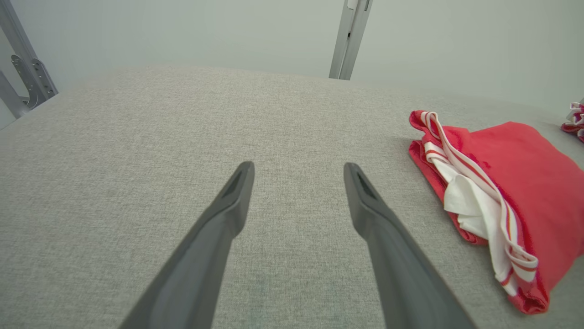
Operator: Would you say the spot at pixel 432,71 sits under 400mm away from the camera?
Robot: no
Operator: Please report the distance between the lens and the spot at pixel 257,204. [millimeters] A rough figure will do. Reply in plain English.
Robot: It's about 193mm away.
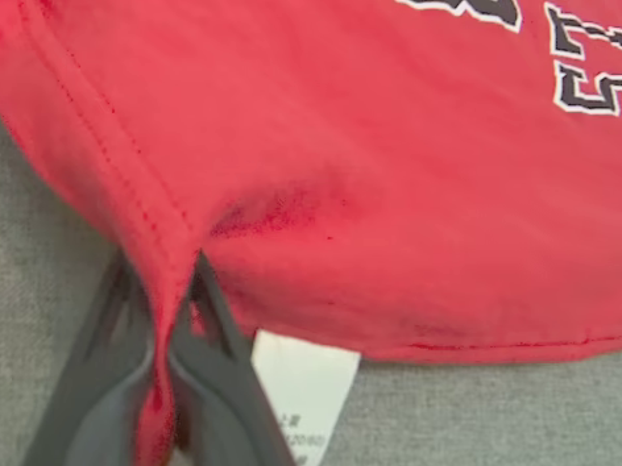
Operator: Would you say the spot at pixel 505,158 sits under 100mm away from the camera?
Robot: no
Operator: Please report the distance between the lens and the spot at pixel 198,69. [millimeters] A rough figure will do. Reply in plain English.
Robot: It's about 158mm away.
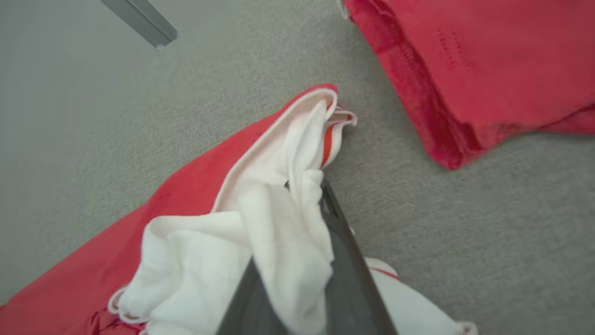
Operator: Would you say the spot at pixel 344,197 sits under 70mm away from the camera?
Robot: no
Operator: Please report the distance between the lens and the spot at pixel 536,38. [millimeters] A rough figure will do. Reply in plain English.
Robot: It's about 104mm away.
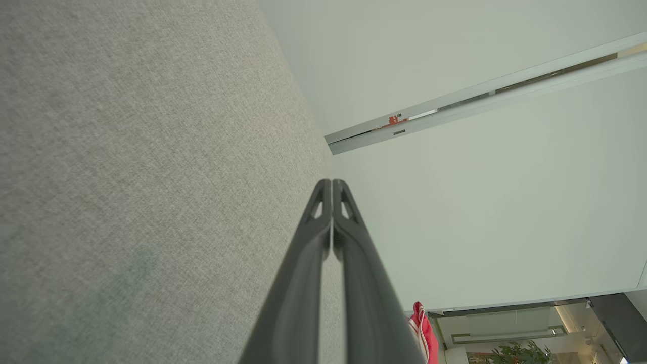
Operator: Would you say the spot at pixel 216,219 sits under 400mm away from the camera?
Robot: yes
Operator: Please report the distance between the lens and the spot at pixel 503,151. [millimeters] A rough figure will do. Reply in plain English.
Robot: It's about 717mm away.
